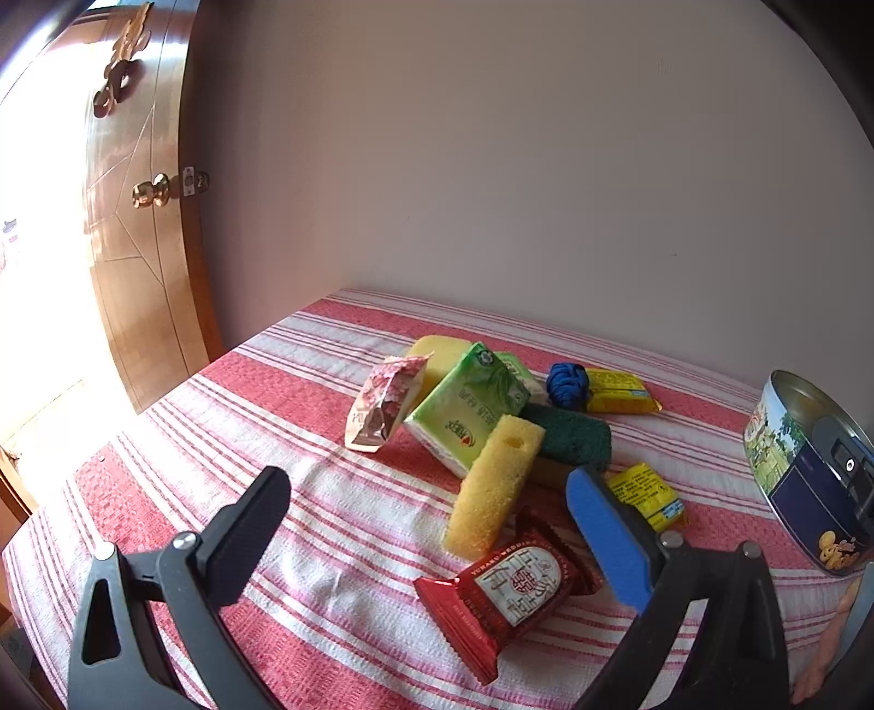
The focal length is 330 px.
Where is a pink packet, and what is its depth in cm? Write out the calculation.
Position in the image: (385, 404)
Edges: (353, 450), (413, 356)
Size in pixels = √((413 − 353)² + (450 − 356)²) = 112 px
Real size ≈ 7.3 cm
Depth = focal length × real size / size in pixels = 330 × 7.3 / 112 = 21.5 cm
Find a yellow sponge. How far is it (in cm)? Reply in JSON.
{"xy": [492, 486], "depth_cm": 13.3}
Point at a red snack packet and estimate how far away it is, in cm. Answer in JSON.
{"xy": [511, 593], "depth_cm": 11.4}
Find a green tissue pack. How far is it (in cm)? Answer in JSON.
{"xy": [470, 409], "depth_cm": 19.4}
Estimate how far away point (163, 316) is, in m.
0.56
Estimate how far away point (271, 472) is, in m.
0.09
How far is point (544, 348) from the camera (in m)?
0.36
